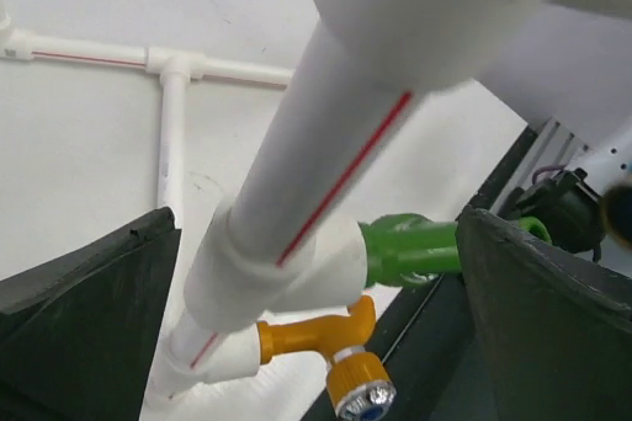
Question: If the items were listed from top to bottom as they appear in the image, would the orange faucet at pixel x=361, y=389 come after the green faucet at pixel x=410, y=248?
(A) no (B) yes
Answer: (B)

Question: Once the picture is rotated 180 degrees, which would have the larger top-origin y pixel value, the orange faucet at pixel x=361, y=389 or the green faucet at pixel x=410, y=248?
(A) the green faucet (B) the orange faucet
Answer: (A)

